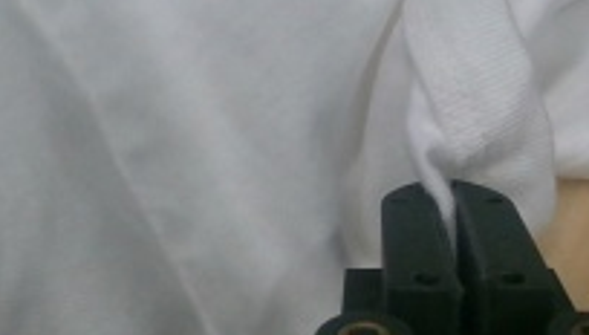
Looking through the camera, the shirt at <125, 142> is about 13.1 cm away.
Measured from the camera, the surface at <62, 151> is 12.8 cm away.
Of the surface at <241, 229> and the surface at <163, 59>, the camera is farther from the surface at <163, 59>.
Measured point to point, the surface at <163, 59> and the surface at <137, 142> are 2.1 cm apart.
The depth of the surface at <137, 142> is 13.0 cm.
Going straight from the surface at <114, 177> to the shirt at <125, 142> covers 0.8 cm.
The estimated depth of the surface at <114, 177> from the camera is 12.6 cm.
